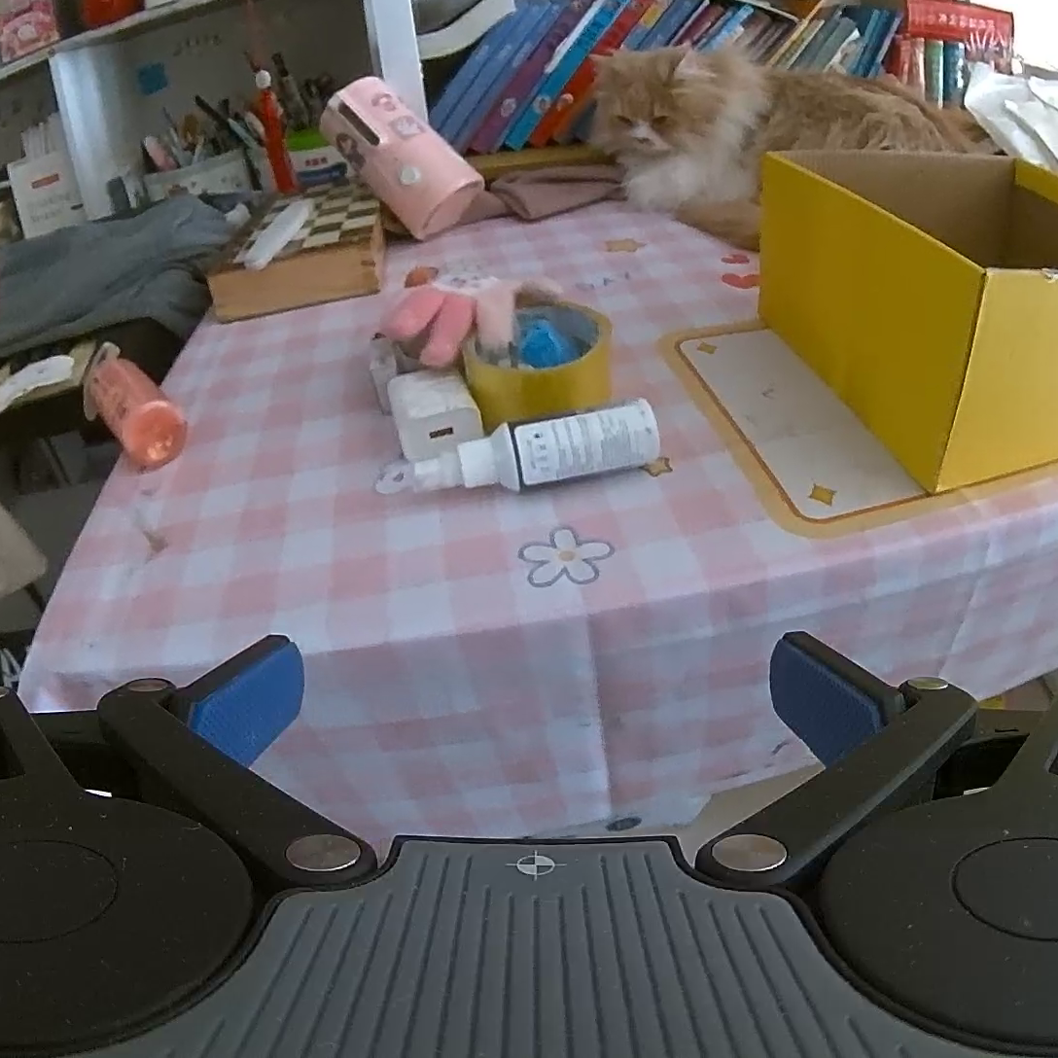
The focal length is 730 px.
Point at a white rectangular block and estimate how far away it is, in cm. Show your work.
Position in the image: (430, 411)
Edge pixels: (395, 422), (472, 399)
Apparent size = sqrt((472 - 395)^2 + (422 - 399)^2) = 80 px
Real size ≈ 4.2 cm
Depth = focal length * real size / apparent size = 730 * 4.2 / 80 = 38.3 cm
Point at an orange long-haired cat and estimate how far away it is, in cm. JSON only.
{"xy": [731, 124], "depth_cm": 63.6}
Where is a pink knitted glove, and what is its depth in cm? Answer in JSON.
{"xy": [440, 318], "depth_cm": 40.6}
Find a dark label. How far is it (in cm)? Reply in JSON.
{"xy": [546, 446], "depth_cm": 33.5}
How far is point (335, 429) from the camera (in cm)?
41.5
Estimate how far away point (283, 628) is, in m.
0.291
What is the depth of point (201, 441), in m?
0.418
